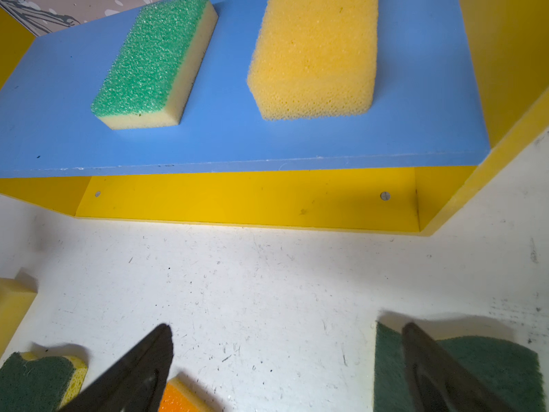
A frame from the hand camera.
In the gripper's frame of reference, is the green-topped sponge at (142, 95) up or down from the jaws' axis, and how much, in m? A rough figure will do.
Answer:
0.08 metres up.
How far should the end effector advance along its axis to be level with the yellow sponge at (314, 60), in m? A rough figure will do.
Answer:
0.08 metres.
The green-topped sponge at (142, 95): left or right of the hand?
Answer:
Left.
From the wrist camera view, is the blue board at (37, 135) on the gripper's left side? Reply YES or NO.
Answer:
YES.
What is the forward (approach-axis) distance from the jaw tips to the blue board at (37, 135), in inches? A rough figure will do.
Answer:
7 inches.
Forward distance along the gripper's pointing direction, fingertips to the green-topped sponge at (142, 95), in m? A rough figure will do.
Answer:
0.12 metres.
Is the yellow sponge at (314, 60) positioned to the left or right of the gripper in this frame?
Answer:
Right.
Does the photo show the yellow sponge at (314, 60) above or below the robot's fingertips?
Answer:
Above.
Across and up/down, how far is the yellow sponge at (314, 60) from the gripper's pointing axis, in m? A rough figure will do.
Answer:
0.02 metres right, 0.09 metres up.
